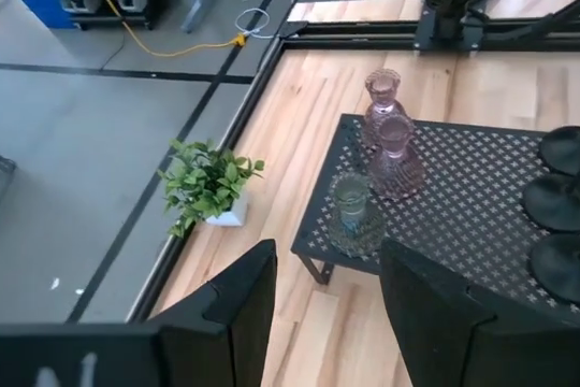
Prompt: How far are the tips of the gripper jaws from the small potted plant? Round it.
Response: About 43 cm.

Prompt: Do you know how far the fingertips are from the black stemmed holder seen at (573,269)? Round it.
Response: About 32 cm.

Prompt: Forward distance along the approach axis, fingertips to the black round-based holder seen at (566,145)? Round it.
Response: About 29 cm.

Prompt: I need to center on the black round-based holder seen at (566,145). Shift left or right?
Response: Right.

